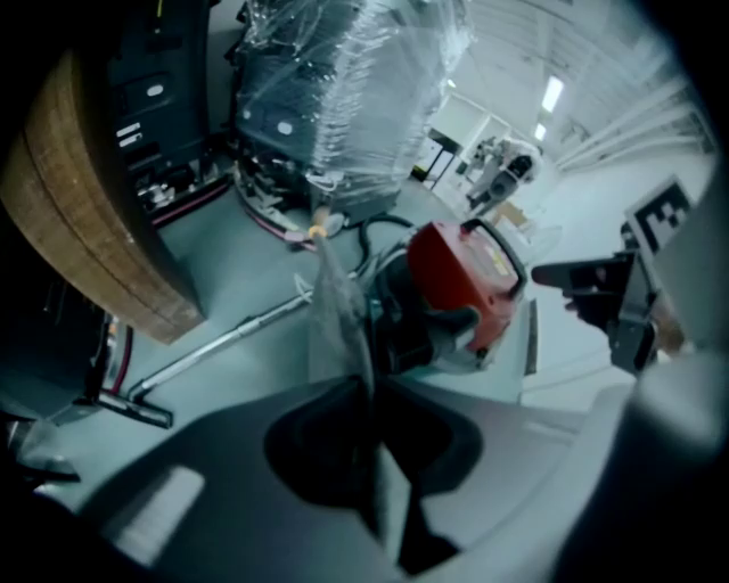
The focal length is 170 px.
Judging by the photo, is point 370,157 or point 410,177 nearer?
point 370,157

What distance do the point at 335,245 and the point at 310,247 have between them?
0.13 m

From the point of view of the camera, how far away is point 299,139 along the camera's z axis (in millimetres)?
373

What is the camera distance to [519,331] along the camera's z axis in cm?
95.3

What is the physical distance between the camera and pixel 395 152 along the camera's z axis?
0.54 metres

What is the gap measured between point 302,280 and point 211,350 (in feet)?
1.17

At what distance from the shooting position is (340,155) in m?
0.42

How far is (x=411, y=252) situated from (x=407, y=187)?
1456 mm

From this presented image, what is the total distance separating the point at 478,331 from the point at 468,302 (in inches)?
1.97

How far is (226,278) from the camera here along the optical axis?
1.576 feet

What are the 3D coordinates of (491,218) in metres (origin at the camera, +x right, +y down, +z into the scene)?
(2.394, -1.425, 2.675)

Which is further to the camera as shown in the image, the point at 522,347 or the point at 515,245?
the point at 515,245

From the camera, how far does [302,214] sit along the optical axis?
73.3 cm

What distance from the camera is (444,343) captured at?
0.544ft

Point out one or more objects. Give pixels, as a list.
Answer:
- thin grey dust bag (333,320)

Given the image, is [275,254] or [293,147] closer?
[293,147]

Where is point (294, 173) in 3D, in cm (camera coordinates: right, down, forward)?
(-23.3, -39.6, 47.9)

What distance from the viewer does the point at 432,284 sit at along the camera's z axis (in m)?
0.21
